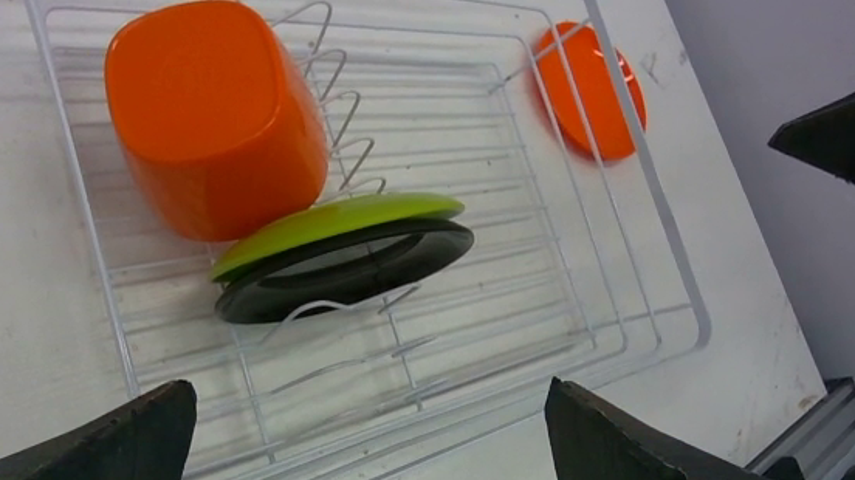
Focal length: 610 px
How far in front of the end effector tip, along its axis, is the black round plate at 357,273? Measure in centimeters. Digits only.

16.0

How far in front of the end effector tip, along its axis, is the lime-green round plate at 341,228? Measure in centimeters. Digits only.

15.5

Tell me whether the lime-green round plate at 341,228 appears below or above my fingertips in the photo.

above

